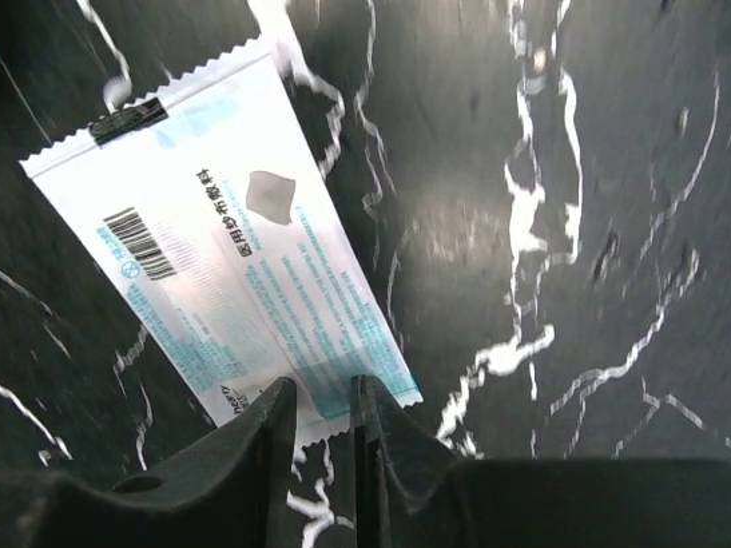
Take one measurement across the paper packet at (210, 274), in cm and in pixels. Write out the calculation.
True size ~ 6.0 cm
Endpoints: (132, 309), (338, 219)
Size in pixels = sqrt((338 - 132)**2 + (309 - 219)**2) = 225 px
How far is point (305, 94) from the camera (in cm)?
11.6
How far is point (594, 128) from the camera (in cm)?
12.0
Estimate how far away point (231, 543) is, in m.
0.07
